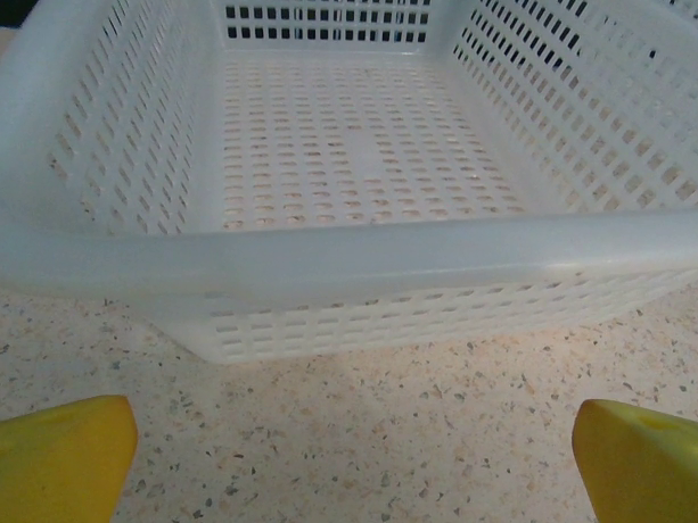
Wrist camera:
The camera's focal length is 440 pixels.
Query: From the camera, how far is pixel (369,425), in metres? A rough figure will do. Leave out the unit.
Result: 0.17
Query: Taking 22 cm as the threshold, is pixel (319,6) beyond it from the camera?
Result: Yes.
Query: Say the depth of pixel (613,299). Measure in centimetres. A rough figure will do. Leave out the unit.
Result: 17
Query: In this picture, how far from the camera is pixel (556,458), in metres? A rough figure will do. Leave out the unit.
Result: 0.17
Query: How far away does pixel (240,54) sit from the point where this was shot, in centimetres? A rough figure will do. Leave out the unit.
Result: 35
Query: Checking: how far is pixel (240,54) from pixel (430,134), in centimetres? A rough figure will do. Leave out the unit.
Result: 17
